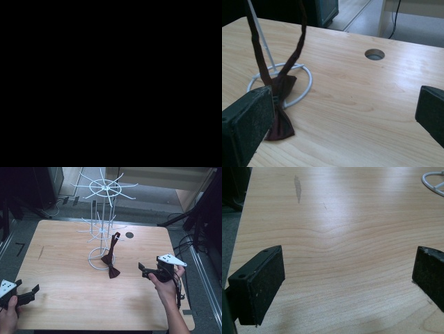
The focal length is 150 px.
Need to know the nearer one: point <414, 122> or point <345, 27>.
point <414, 122>
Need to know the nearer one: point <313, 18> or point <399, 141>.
point <399, 141>
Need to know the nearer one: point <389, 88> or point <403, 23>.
point <389, 88>
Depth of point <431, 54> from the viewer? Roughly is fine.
about 365 millimeters
